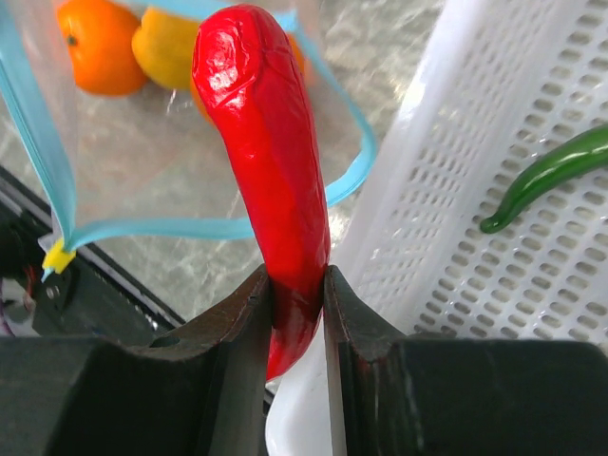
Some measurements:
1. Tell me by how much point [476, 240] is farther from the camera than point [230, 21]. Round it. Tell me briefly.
6 inches.
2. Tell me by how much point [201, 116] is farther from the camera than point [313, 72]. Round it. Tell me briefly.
2 inches.
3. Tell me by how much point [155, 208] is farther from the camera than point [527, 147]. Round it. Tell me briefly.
5 inches.
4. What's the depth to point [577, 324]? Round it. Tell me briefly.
The depth is 9 inches.
